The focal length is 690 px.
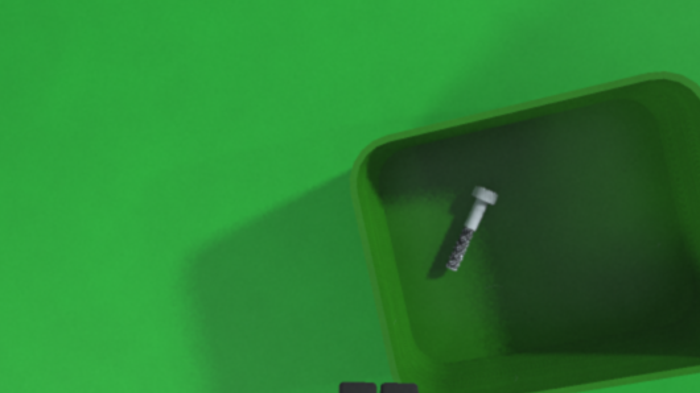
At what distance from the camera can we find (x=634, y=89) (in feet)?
0.925

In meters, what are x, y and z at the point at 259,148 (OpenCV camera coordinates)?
(-0.047, -0.025, 0.354)

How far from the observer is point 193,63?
1.179 feet

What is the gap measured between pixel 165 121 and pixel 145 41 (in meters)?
0.044

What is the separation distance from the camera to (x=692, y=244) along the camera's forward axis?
304 mm

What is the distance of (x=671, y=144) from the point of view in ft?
0.994

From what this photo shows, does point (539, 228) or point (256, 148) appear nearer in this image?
point (539, 228)

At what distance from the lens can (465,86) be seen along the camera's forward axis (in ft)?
1.099

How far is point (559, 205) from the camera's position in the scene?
0.326 m

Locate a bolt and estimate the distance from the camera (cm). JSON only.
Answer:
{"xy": [470, 224], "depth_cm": 32.5}

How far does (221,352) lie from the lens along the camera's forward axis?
361mm

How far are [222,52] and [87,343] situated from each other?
0.175 metres

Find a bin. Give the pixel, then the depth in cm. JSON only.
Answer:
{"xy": [558, 245], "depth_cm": 32.7}

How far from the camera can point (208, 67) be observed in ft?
1.174

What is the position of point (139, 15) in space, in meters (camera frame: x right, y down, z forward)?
(-0.111, -0.096, 0.364)

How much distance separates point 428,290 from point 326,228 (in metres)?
0.060

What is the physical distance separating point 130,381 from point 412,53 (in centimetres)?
23.0
